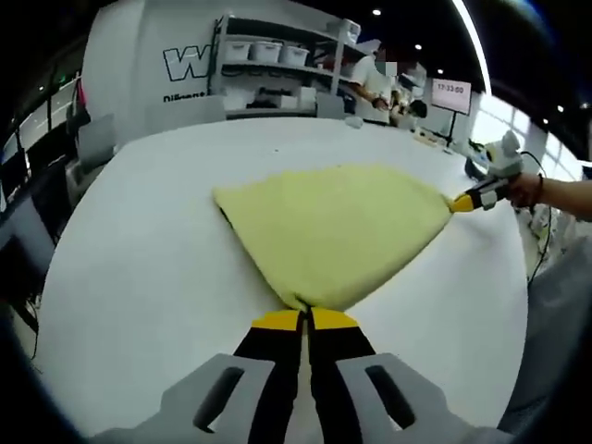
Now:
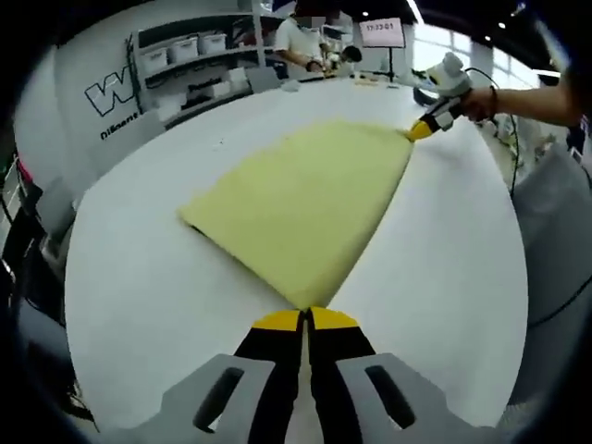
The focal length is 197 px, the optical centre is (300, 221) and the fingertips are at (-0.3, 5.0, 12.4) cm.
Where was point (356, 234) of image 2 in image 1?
[372, 273]
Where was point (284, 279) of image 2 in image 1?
[290, 289]
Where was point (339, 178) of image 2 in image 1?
[375, 220]
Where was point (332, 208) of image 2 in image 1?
[360, 245]
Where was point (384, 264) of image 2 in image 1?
[391, 311]
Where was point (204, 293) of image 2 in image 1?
[209, 276]
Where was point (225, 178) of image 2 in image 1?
[268, 182]
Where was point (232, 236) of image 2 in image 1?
[255, 234]
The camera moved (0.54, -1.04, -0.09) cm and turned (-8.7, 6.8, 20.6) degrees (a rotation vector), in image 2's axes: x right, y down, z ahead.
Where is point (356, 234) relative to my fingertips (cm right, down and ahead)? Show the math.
Match in image 1: (372, 273)
Lens distortion: too large to triangulate
Depth ~ 17.6 cm
Right of the camera ~ 5.2 cm
Down from the camera ~ 1.2 cm
From the fingertips = (right, down, depth) - fingertips = (5.2, 1.2, 17.6) - (-0.3, 5.0, 12.4) = (5.5, -3.8, 5.2) cm
Would the fingertips close on that exact spot? no
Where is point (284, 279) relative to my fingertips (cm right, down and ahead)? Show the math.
Match in image 1: (290, 289)
Lens distortion: too large to triangulate
Depth ~ 14.7 cm
Right of the camera = (x - centre x) * depth / focal length = (284 - 300) * 14.7 / 197 = -1.2 cm
Down from the camera = (y - centre y) * depth / focal length = (279 - 221) * 14.7 / 197 = 4.3 cm
From the fingertips = (right, down, depth) - fingertips = (-1.2, 4.3, 14.7) - (-0.3, 5.0, 12.4) = (-0.9, -0.7, 2.3) cm
Would the fingertips close on that exact spot? no
